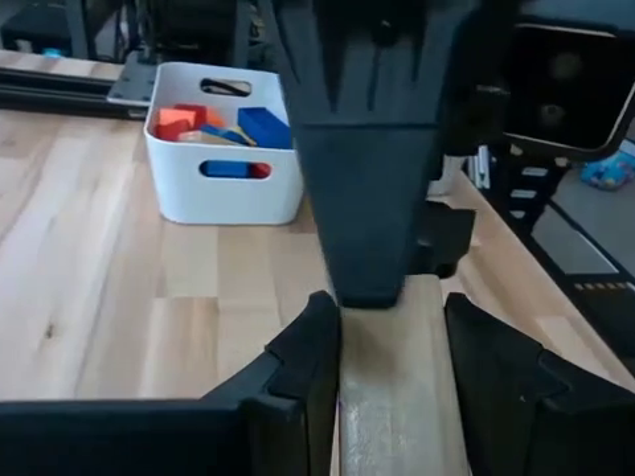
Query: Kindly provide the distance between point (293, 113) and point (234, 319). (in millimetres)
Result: Somewhere around 239 millimetres.
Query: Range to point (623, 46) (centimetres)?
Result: It's 12.6 centimetres away.
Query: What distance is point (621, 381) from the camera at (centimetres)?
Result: I'd say 31.5 centimetres.
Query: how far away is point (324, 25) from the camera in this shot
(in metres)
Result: Looks like 0.097 metres.
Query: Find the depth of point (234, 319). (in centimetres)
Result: Roughly 31.1 centimetres.
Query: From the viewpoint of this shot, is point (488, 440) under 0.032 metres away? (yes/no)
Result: no
